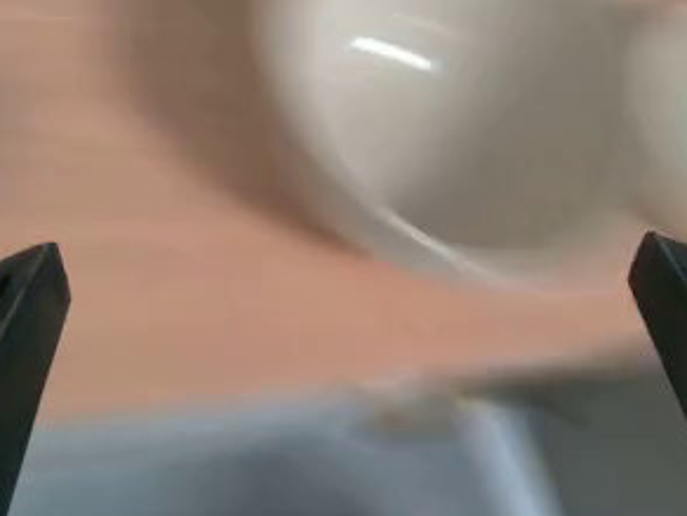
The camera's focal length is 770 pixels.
Q1. Who's farther from the camera here, the spot at pixel 281,448 or the spot at pixel 669,128?
A1. the spot at pixel 281,448

Q2. Of the spot at pixel 528,156 and the spot at pixel 69,88, which is a longer way from the camera?
A2. the spot at pixel 528,156

Q3. Please estimate how far the spot at pixel 669,128 lies from the spot at pixel 427,512. [cm]
A3. 86.5 cm

Q4. Which one is more in the foreground, the spot at pixel 427,512 or the spot at pixel 135,385?
A4. the spot at pixel 135,385

Q5. How far away does the spot at pixel 558,210 sit from the point where this was shot in cm?
A5. 30.2 cm

Q6. Can you estimate how far the spot at pixel 281,448 is from the spot at pixel 528,156 in cm?
A6. 81.3 cm

